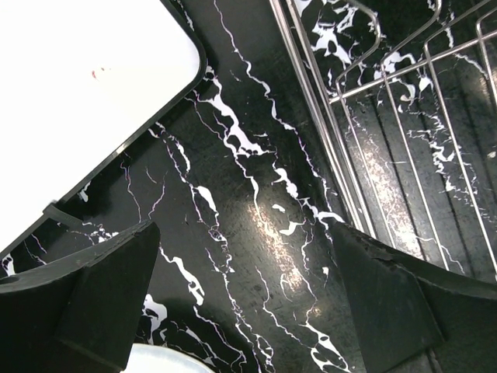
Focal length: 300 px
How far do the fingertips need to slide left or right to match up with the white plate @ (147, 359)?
8.9 cm left

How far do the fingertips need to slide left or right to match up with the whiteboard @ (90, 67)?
11.5 cm left

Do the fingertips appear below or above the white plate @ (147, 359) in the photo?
above

